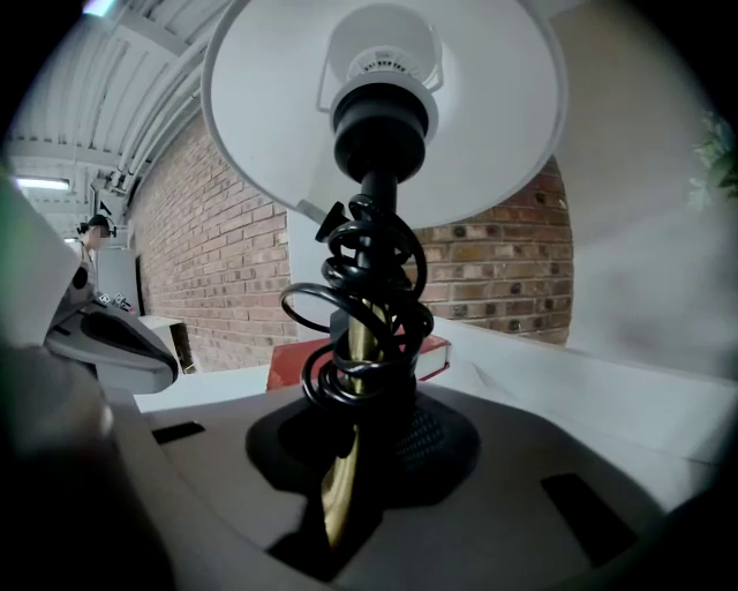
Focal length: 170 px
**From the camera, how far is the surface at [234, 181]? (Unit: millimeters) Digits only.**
619

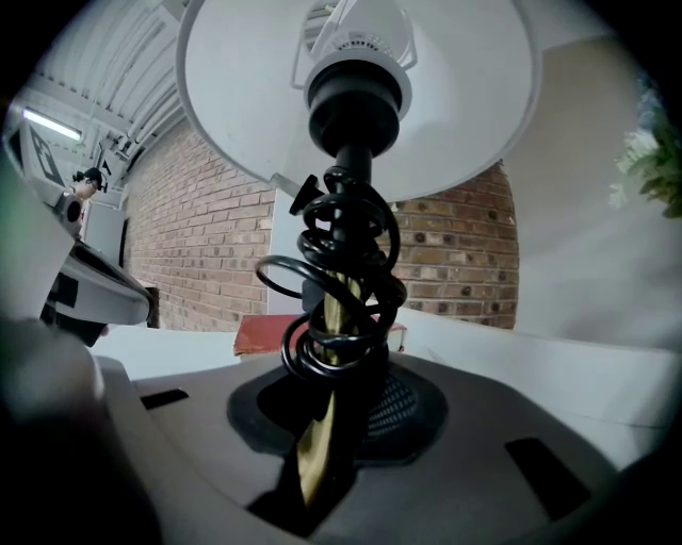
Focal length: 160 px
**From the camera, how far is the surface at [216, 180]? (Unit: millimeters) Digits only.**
684

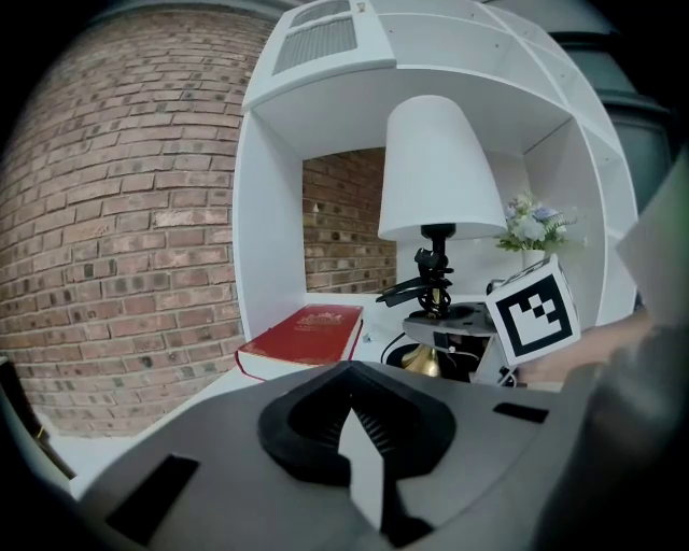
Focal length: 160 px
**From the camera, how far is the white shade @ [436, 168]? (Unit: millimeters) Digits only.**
121

